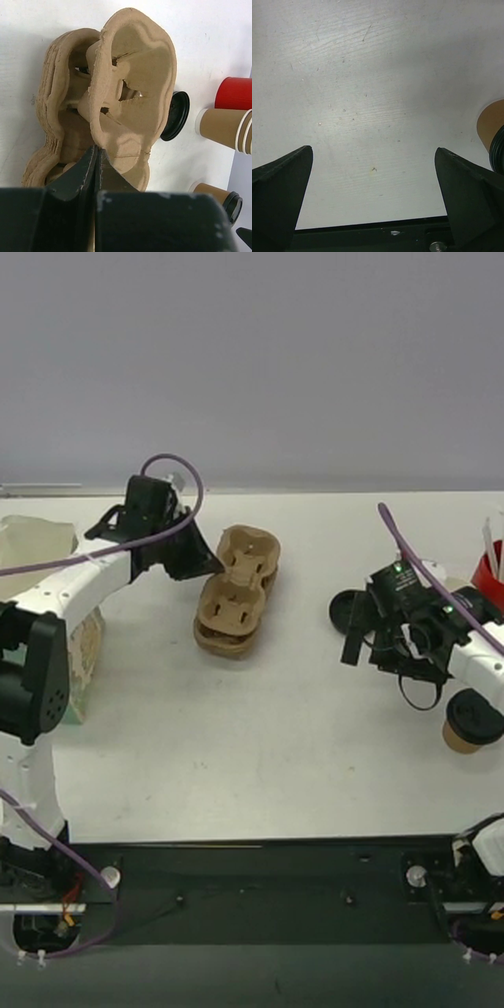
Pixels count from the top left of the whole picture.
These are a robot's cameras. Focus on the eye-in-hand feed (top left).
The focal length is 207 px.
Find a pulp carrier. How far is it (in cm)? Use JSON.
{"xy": [139, 89], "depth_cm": 20.0}
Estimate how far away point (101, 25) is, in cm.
25.5
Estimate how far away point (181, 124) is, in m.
0.392
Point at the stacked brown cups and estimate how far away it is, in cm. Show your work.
Location: (224, 126)
Edges: (226, 146), (238, 109)
Apparent size = sqrt((238 - 226)^2 + (146 - 109)^2) = 39 px
Physical size: about 7.5 cm
Depth = focal length * physical size / apparent size = 207 * 7.5 / 39 = 39.8 cm
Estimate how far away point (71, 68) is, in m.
0.211
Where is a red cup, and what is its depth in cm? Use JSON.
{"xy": [244, 93], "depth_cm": 44.3}
